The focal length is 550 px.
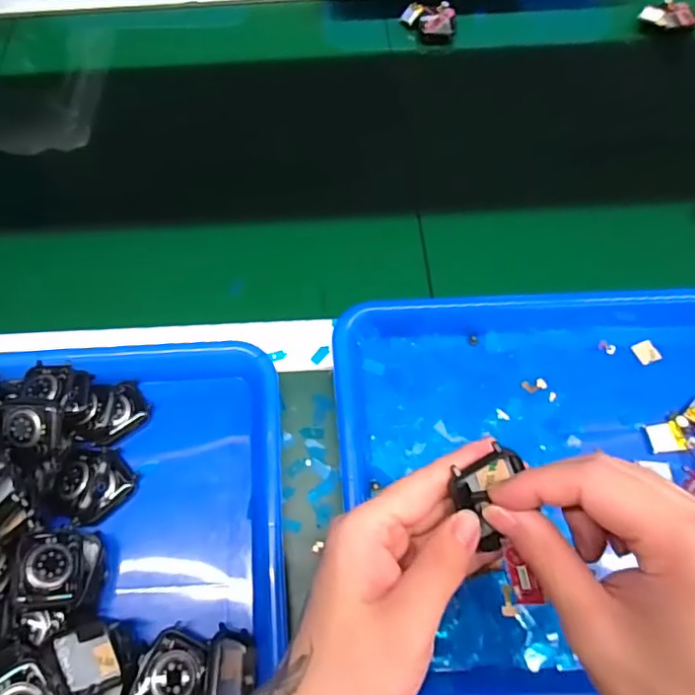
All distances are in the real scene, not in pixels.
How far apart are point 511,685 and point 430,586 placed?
5.42 inches

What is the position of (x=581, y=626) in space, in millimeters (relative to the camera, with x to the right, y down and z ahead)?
(88, 106, 228)

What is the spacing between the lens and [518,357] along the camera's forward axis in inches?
16.39

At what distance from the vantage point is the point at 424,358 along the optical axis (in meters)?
0.413

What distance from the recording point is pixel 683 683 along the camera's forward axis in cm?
20.6

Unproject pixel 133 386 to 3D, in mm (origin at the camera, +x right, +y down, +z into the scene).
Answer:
(-154, 28, 383)

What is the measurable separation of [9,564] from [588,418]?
1.242 ft

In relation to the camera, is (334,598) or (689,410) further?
(689,410)

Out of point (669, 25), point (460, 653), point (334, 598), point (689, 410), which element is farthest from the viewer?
point (669, 25)

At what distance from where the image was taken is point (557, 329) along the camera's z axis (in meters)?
0.426

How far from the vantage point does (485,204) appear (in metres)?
1.029

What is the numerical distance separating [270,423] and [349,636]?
0.158 meters

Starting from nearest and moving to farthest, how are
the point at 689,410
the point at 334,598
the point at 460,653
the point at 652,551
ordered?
the point at 652,551 < the point at 334,598 < the point at 460,653 < the point at 689,410

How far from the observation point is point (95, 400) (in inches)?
14.43

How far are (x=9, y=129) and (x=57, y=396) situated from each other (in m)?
0.543

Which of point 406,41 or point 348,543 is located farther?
point 406,41

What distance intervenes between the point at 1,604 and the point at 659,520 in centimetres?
32.7

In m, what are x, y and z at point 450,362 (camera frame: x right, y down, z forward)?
(0.072, 0.010, 0.413)

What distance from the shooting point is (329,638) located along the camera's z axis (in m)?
0.231

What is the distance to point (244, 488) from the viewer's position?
1.205ft

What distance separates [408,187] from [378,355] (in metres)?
0.718

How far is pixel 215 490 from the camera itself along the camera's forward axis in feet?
1.204

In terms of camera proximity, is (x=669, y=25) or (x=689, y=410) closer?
(x=689, y=410)
